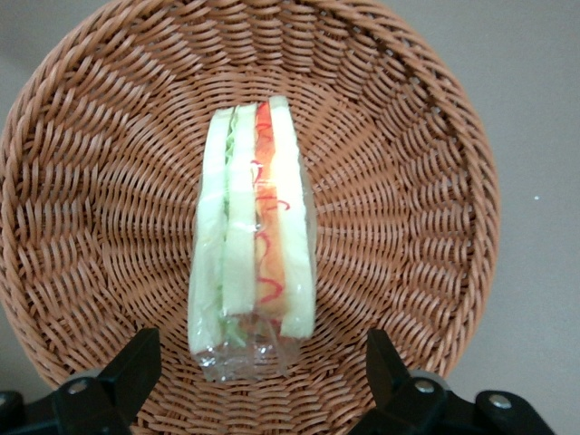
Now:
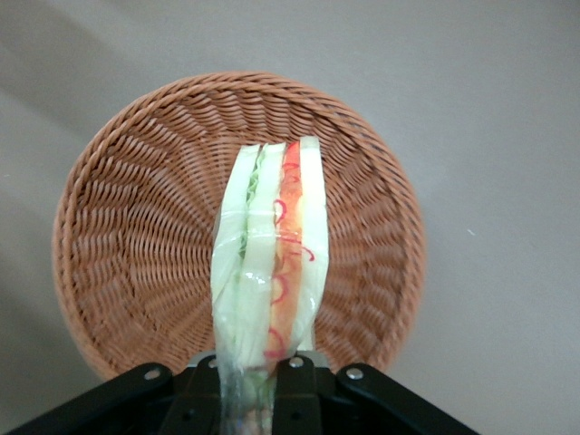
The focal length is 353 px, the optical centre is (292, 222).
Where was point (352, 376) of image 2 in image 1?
on the gripper
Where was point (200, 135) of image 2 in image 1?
[194, 70]
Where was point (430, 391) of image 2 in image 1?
hidden
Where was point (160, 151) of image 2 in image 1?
[142, 90]
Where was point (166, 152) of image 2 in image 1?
[149, 93]
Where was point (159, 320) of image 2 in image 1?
[140, 317]
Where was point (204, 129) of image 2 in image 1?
[199, 60]
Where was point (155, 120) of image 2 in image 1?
[133, 37]
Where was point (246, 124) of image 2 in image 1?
[255, 55]
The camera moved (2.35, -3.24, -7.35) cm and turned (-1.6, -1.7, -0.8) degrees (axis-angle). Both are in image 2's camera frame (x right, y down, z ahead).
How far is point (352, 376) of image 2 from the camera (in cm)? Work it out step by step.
In image 1: it moves with the camera, so can't triangulate
Depth ≈ 10.7 cm
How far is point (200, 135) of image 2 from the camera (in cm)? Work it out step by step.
In image 1: (194, 70)
Lens distortion: small
With the camera's turn undone = (194, 70) rotated by (1.6, 1.7, 0.8) degrees = (206, 58)
Shift in y = 58 - 135 = -77 px
Pixels from centre = 58 - 222 = -164 px
Depth = (focal length * move down - pixels from centre * move ahead) / shift = (353 * (-3.24) - (-164) * (-7.35)) / (-77) = (-1143.72 - 1205.4) / (-77) = -2349.12 / (-77) = 30.5 cm
